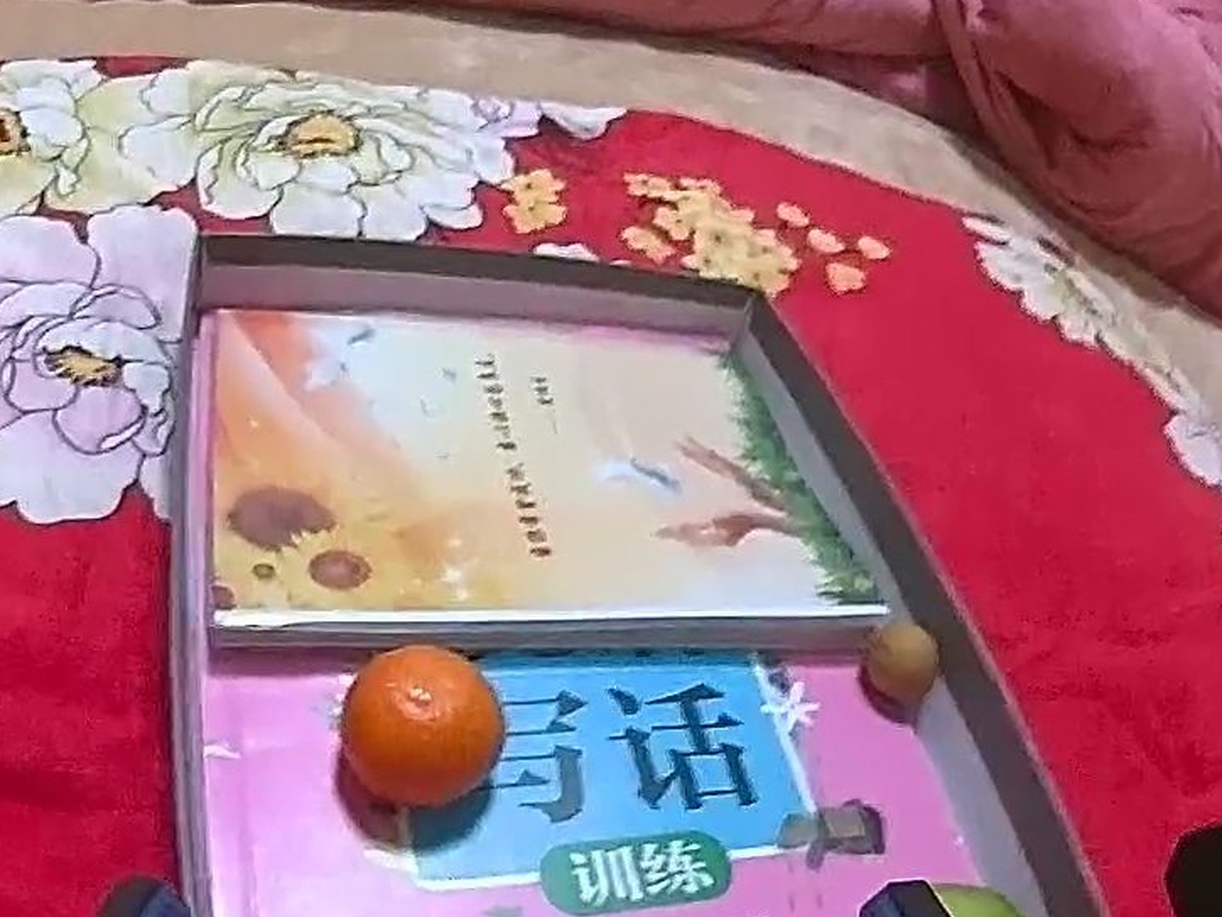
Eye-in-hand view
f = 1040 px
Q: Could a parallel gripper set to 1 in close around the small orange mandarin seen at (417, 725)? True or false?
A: False.
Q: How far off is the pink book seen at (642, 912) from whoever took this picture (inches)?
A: Looks like 9.8 in.
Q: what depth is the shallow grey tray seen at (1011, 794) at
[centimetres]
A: About 28.2 cm.
